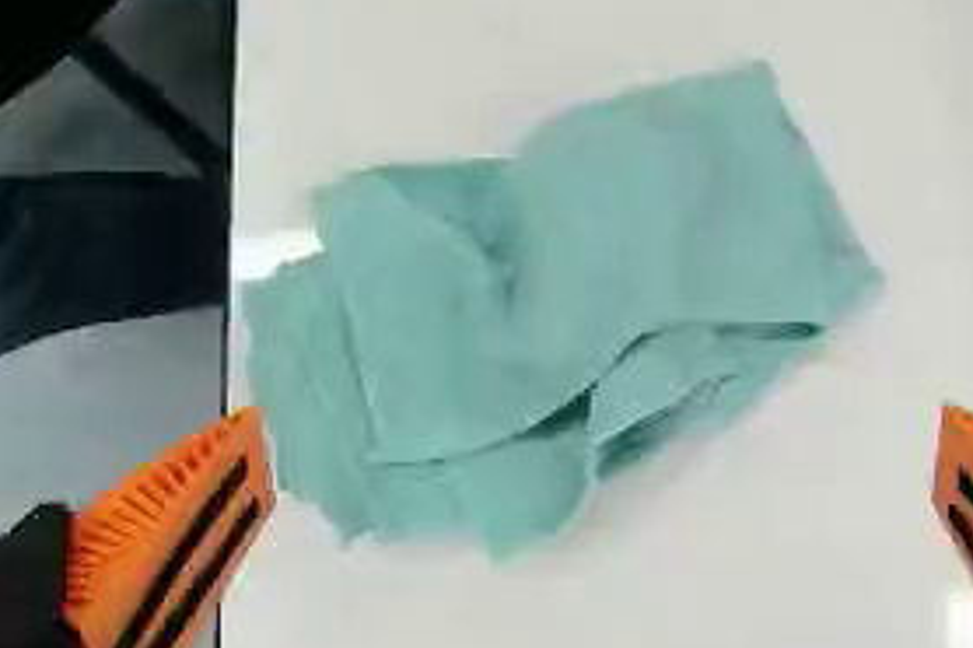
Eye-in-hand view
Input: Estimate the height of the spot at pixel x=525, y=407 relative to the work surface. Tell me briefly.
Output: It's 34 millimetres up.
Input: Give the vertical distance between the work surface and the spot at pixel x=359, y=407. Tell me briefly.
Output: Its height is 21 millimetres.
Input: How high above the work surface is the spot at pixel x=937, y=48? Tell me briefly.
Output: Its height is 0 millimetres.
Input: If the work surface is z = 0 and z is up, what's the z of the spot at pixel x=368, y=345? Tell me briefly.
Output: Its height is 27 millimetres.
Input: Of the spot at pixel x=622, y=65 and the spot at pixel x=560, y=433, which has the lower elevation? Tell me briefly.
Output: The spot at pixel x=622, y=65 is lower.
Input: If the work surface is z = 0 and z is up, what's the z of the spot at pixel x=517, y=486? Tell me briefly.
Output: It's 20 millimetres up.
